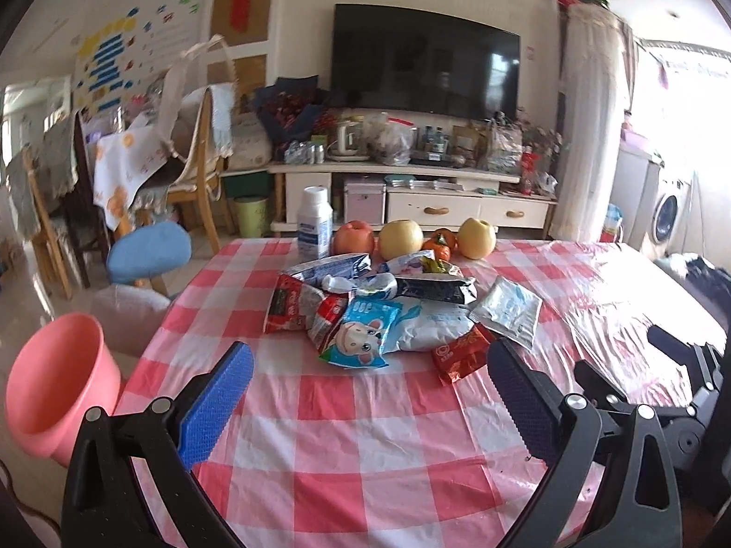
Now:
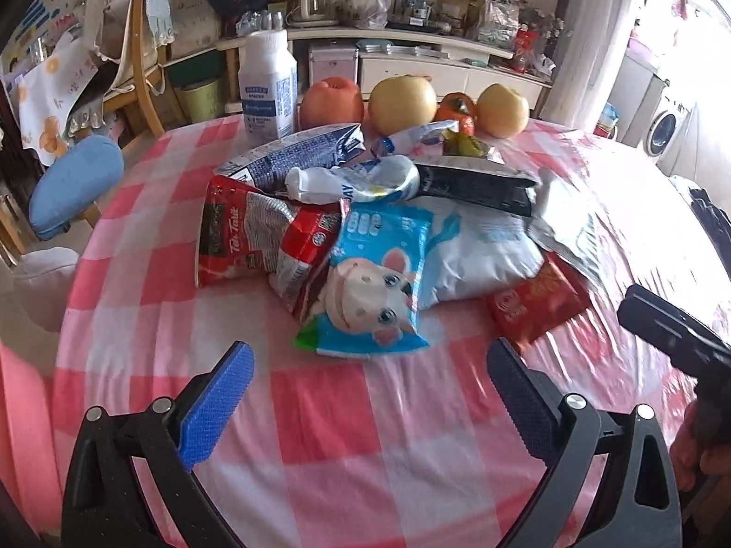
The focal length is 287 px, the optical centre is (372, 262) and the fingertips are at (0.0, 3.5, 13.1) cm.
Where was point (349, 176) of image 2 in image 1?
[357, 283]
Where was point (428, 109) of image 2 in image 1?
[415, 243]
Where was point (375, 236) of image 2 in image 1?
[367, 313]
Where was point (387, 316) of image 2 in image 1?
[366, 347]
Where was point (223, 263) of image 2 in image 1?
[283, 319]
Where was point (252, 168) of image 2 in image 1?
[303, 273]
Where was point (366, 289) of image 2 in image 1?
[357, 334]
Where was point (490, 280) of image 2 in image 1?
[433, 340]
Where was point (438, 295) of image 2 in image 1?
[399, 346]
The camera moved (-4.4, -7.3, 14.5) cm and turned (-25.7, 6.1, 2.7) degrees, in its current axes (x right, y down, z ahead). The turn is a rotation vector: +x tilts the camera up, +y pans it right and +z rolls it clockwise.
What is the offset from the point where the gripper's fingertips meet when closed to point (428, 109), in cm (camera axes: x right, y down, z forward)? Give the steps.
Same point in image 1: (415, 243)
Lens distortion: too large to triangulate
Estimated depth ≈ 28.2 cm
Right of the camera ≈ 6.2 cm
Down from the camera ≈ -17.0 cm
From the fingertips = (right, down, depth) - fingertips = (6.2, -17.0, 28.2) - (0.0, 3.5, 13.1) = (6.2, -20.5, 15.1) cm
Would the fingertips close on that exact spot? no
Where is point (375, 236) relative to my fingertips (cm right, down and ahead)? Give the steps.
Same point in image 1: (367, 313)
Lens distortion: small
Corrected for the turn = (367, 313) rotated by (25.7, -6.1, -2.7) degrees = (335, 183)
Shift in y = 183 - 236 = -53 px
Pixels from centre = 183 - 262 = -79 px
Depth = (focal length × move down - pixels from centre × move ahead) / shift = (287 × (-7.3) - (-79) × 14.5) / (-53) = (-2095.1 - (-1145.5)) / (-53) = -949.6 / (-53) = 17.9 cm
Right of the camera = (x - centre x) × depth / focal length = (375 - 372) × 17.9 / 287 = 0.2 cm
Down from the camera = (y - centre y) × depth / focal length = (236 - 262) × 17.9 / 287 = -1.6 cm
From the fingertips = (right, down, depth) - fingertips = (0.2, -1.6, 17.9) - (0.0, 3.5, 13.1) = (0.2, -5.1, 4.8) cm
Would the fingertips close on that exact spot? no
